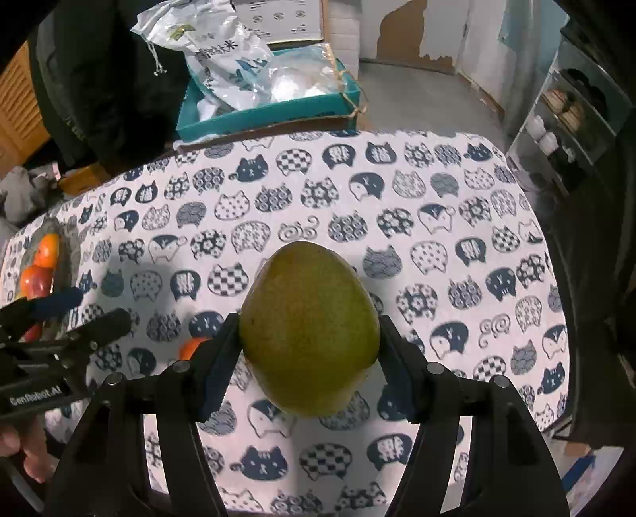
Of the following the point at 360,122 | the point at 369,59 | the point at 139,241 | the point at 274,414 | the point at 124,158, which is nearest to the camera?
the point at 274,414

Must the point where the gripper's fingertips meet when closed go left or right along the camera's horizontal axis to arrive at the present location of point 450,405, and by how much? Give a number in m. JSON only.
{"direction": "right", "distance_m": 0.040}

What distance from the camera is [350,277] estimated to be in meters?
0.094

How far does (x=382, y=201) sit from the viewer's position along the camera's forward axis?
0.842 feet

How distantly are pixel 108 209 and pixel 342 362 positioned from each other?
36.1 cm

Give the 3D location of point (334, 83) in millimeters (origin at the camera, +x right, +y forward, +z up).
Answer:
(49, 368, 318)

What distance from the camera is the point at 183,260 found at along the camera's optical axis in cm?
24.1

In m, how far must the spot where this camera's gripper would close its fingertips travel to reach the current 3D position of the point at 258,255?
0.134

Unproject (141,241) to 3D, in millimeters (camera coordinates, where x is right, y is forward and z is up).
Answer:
(-201, 249, 19)

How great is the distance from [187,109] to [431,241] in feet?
1.686

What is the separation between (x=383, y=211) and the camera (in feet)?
0.835

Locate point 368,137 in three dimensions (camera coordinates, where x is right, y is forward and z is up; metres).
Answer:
(0.074, 0.270, 0.147)

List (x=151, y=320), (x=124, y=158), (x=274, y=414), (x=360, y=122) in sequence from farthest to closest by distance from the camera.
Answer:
(x=124, y=158), (x=360, y=122), (x=151, y=320), (x=274, y=414)

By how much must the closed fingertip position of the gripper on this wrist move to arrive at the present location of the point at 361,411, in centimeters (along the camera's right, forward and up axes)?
(4.4, 4.4, -9.3)

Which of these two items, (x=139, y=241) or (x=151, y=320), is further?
(x=139, y=241)

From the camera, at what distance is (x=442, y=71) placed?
111.5cm

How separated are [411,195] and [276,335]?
237 mm

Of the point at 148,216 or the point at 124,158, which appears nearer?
the point at 148,216

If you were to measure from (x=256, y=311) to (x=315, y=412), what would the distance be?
0.176 feet

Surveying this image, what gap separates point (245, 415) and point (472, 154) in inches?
15.95

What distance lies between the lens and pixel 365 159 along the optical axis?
0.265 m

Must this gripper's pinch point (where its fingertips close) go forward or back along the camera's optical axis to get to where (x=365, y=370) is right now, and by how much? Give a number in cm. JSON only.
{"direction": "back", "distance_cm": 3.8}

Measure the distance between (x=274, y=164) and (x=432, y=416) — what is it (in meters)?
0.281

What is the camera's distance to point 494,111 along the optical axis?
0.944 metres

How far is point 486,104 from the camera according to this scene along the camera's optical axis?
0.971 m

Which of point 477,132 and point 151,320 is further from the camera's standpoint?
point 477,132

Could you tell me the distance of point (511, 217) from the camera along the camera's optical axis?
21.9 centimetres
